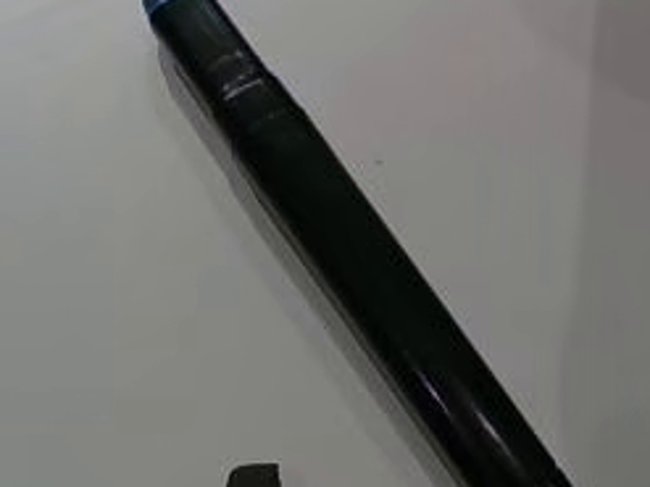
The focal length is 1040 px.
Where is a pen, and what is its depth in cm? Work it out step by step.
Location: (401, 317)
Edges: (374, 364), (448, 312)
Span in pixels = √((448 − 374)² + (364 − 312)²) = 90 px
Real span ≈ 1.7 cm
Distance = focal length × real span / span in pixels = 1040 × 1.7 / 90 = 19.6 cm
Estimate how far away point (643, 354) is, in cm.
21.8
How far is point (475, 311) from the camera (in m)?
0.22
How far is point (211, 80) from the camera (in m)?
0.21
